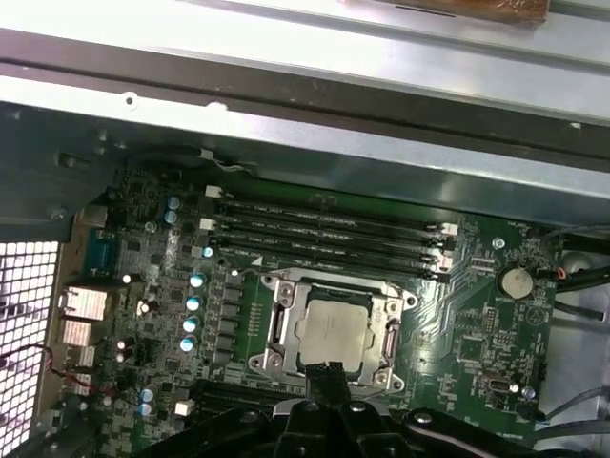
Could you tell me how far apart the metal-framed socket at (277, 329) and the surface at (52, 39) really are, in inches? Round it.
Best guess: 8 in.

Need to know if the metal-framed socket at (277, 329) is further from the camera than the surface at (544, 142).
Yes

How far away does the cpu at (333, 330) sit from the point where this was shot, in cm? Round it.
Depth: 24 cm.

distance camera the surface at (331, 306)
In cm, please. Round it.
About 24 cm from the camera.

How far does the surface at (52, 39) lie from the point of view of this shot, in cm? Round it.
Maybe 10 cm.

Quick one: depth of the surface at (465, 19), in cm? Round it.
I'd estimate 27 cm.

